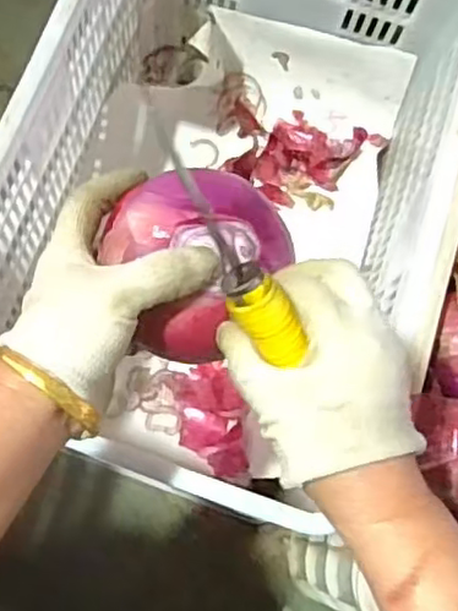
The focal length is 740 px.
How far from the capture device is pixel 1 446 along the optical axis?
31.8cm

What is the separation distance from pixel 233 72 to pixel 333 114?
13.2 centimetres

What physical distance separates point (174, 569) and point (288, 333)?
509 millimetres

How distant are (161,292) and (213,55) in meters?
0.58

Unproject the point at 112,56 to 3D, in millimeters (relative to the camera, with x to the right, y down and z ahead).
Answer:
(-125, -263, 761)

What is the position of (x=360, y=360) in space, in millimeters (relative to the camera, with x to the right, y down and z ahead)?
(56, 24, 326)

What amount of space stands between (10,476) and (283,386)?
0.426 ft

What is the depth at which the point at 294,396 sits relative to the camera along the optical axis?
1.119 feet

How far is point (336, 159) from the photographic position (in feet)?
2.86

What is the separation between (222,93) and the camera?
34.43 inches

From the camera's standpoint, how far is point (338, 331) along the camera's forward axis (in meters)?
0.33

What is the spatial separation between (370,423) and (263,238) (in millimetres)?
121

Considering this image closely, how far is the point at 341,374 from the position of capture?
330 millimetres

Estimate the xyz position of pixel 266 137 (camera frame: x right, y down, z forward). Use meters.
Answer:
(0.042, -0.201, 0.877)

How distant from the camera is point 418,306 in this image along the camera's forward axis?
0.56 metres

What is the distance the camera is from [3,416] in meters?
0.32

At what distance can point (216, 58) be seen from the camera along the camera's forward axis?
85.3 centimetres

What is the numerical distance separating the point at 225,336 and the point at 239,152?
557mm
